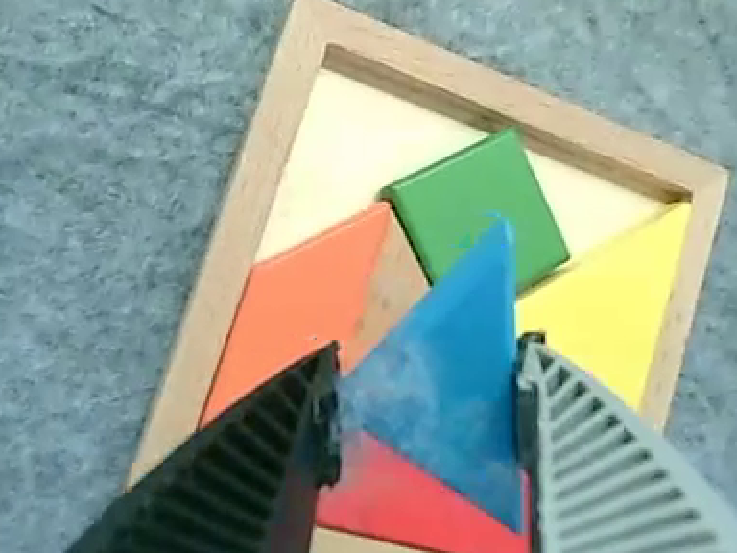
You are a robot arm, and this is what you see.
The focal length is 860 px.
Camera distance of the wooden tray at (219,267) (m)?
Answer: 0.183 meters
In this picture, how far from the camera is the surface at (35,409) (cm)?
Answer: 18.0 centimeters
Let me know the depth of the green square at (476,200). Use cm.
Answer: 19.8 centimeters
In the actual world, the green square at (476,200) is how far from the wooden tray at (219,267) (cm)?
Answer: 6.0 centimeters
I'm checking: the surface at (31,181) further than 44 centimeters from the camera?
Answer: No
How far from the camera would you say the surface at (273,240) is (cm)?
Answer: 19.2 centimeters
